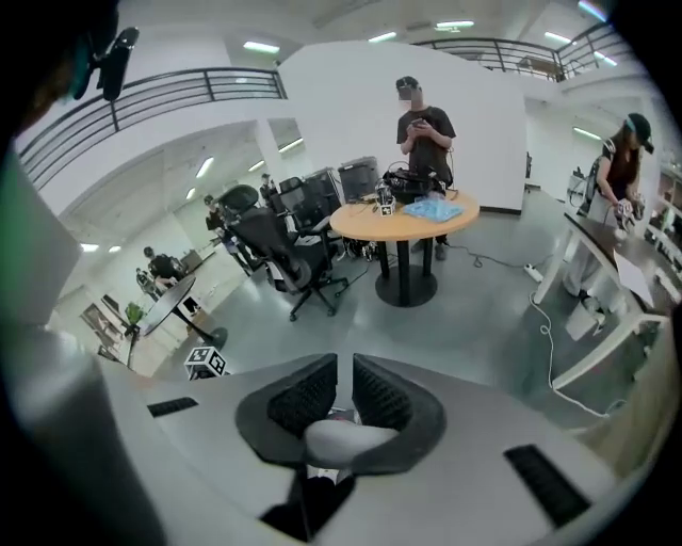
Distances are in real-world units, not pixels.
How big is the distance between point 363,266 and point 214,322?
6.938 feet

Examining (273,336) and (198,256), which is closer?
(273,336)

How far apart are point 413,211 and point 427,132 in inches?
35.23

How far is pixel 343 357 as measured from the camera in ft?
3.563

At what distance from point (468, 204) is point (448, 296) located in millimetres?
774

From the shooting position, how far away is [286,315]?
5.203 ft

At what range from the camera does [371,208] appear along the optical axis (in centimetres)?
111.0

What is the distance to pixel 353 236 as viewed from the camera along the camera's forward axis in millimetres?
841

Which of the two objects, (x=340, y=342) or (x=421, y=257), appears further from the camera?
(x=421, y=257)

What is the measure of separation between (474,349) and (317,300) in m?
1.426

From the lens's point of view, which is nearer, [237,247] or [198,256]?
[237,247]

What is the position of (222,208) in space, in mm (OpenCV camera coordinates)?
(-711, -378, 769)

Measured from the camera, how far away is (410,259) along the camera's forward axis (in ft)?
5.834

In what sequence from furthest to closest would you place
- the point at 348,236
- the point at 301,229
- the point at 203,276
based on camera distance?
the point at 203,276 > the point at 301,229 > the point at 348,236

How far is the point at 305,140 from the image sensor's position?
2861 millimetres

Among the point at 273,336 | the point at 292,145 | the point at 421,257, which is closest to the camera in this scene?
the point at 273,336

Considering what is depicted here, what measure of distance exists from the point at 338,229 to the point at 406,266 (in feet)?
1.730

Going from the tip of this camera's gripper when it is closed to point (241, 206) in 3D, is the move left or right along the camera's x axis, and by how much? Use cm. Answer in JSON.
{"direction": "left", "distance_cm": 58.9}

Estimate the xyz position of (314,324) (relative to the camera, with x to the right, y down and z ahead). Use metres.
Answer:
(-0.266, 0.460, 1.396)

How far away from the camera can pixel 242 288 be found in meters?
2.275

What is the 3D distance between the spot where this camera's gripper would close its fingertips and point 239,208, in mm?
1019

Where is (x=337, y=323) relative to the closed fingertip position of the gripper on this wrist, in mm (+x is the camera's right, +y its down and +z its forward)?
(-56, 377, 1239)

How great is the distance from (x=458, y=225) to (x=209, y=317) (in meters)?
2.943

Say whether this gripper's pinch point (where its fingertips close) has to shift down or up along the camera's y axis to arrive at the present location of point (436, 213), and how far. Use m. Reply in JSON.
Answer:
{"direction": "up", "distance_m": 0.351}

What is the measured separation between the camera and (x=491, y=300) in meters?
1.061

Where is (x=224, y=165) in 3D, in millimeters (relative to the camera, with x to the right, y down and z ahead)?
(-3636, -3258, 3664)

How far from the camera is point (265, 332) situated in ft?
4.785
